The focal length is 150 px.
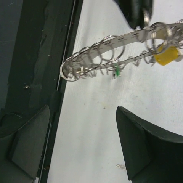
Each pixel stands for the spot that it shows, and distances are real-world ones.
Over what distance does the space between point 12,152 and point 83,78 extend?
0.313 meters

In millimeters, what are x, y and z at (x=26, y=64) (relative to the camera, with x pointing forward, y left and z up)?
(388, 171, 72)

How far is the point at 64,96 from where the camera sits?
1.254 feet

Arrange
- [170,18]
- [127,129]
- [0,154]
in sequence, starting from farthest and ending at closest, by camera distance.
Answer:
[170,18] → [127,129] → [0,154]

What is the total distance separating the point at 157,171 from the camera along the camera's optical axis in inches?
2.78

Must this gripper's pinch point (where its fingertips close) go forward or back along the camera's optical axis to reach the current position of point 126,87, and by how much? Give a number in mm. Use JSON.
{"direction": "forward", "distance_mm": 224}

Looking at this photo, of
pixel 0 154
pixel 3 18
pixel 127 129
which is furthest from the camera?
pixel 3 18

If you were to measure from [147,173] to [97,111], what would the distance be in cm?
29.7

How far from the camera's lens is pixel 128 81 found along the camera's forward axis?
373 millimetres

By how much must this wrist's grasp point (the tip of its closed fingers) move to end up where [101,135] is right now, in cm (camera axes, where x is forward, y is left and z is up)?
(22.7, -3.5, -9.3)

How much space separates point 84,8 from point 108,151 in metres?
0.367

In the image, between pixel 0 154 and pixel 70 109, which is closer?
pixel 0 154

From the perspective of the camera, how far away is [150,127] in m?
0.094

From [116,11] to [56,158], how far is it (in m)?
0.402

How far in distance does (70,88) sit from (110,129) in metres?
0.143

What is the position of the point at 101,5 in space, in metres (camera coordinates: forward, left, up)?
(0.377, -0.026, 0.216)

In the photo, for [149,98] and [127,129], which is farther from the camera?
[149,98]

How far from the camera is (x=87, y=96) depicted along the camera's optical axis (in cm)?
37.9

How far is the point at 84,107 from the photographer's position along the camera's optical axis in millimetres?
379

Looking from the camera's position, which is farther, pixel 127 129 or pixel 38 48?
pixel 38 48

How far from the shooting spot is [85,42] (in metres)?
0.379

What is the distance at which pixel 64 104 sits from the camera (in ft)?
1.254

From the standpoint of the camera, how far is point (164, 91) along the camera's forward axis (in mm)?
368

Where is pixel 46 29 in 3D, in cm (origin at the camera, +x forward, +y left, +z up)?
(38.5, 11.8, 16.1)

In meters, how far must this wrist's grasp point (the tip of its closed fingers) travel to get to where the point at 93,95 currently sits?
0.229

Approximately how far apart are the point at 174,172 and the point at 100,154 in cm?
34.0

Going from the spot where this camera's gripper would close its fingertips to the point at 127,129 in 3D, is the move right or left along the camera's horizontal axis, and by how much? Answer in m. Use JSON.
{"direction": "right", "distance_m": 0.036}
